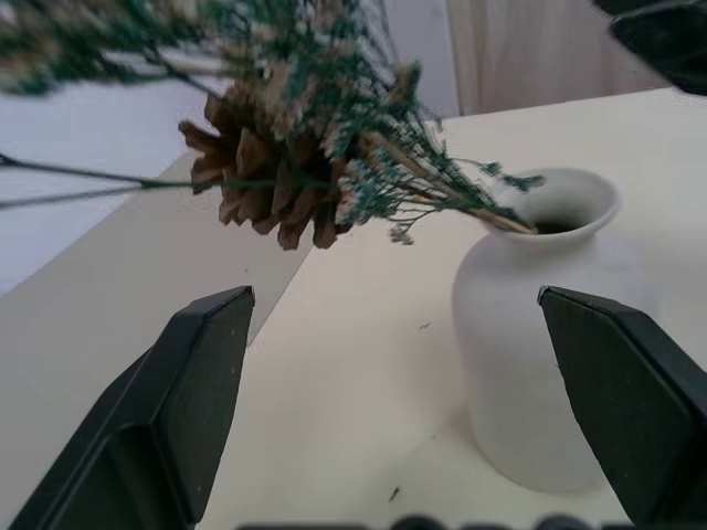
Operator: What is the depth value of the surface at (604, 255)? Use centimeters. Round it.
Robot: Roughly 16 cm.
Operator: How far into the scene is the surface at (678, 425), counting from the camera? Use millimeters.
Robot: Maybe 60 mm.
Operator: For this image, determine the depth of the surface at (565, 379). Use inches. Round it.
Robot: It's 4 in away.
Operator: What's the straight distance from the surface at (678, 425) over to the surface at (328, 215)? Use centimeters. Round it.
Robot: Approximately 10 cm.
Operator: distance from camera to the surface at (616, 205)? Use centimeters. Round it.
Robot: Maybe 14 cm.
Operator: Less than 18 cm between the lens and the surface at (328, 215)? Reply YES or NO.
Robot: YES
